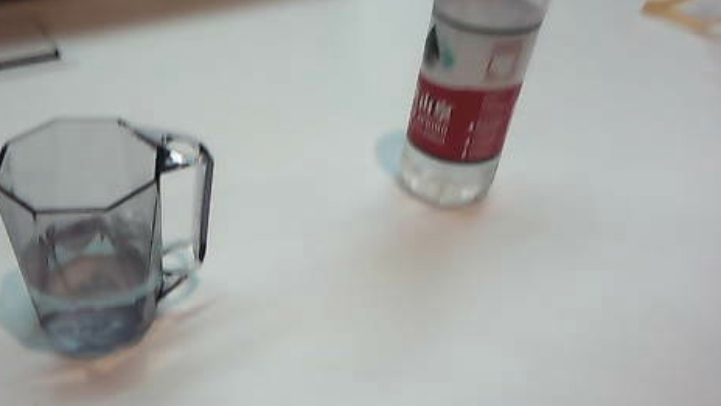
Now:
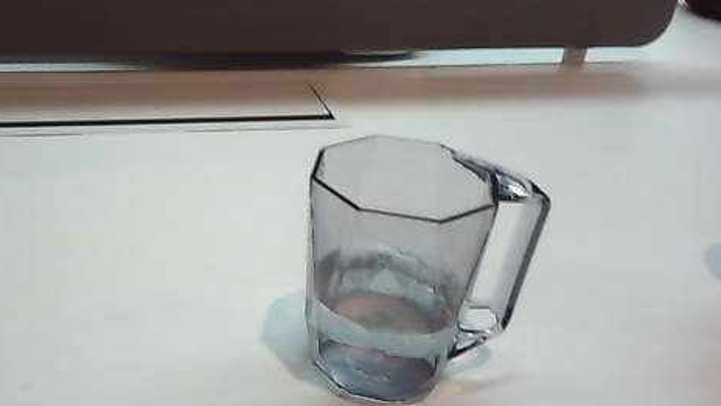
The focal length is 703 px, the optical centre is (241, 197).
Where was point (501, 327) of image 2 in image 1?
[198, 260]
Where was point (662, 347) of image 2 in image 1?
[335, 242]
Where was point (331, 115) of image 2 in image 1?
[57, 54]
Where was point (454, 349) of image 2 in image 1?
[161, 290]
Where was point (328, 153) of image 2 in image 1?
[9, 151]
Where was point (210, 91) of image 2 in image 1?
out of view
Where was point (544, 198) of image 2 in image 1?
[207, 157]
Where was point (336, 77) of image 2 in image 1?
[64, 5]
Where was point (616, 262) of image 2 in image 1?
[307, 167]
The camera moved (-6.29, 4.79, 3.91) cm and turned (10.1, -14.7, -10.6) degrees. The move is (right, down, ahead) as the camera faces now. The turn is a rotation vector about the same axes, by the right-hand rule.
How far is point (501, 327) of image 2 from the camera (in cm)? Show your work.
Match in image 1: (198, 260)
Lens distortion: small
Without the rotation = (198, 260) rotated by (-10.1, 14.7, 10.6) degrees = (358, 398)
Disparity in x = 358 − 501 = -143 px
Pixels from centre = 358 − 241 = 117 px
Depth = (focal length × move right − pixels from centre × move ahead) / disparity = (703 × (-6.29) − 117 × 3.91) / (-143) = (-4421.87 − 457.47) / (-143) = -4879.34 / (-143) = 34.1 cm
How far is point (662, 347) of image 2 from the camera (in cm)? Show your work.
Match in image 1: (335, 242)
Lens distortion: small
Without the rotation = (335, 242) rotated by (-10.1, 14.7, 10.6) degrees = (512, 413)
Disparity in x = 512 − 662 = -150 px
Pixels from centre = 512 − 241 = 271 px
Depth = (focal length × move right − pixels from centre × move ahead) / disparity = (703 × (-6.29) − 271 × 3.91) / (-150) = (-4421.87 − 1059.61) / (-150) = -5481.48 / (-150) = 36.5 cm
